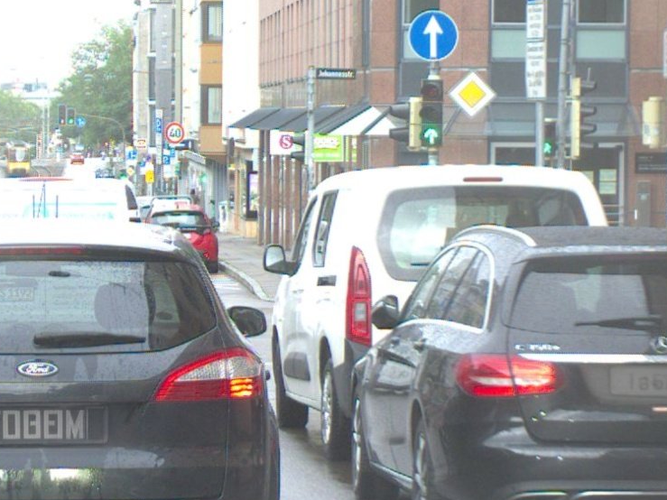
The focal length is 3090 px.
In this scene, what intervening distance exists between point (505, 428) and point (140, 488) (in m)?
2.61

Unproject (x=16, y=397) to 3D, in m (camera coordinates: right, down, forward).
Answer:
(-1.08, 0.50, 10.48)

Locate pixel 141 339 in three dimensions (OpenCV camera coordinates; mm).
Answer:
(-659, 307, 10583)

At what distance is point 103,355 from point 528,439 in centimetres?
270

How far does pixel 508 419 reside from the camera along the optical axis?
12748 mm

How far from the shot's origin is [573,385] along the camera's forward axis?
41.7ft

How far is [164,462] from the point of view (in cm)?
1064

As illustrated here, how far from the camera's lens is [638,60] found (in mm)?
57033

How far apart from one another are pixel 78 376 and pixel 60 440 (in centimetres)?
23

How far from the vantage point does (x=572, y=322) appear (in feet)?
41.6

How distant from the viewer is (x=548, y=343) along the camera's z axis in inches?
500

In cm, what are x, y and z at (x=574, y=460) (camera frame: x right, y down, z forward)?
(98, 86, 1276)

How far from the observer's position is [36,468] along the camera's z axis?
10.5 meters

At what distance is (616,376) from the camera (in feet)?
41.8

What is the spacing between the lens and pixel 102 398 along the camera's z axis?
1055 centimetres
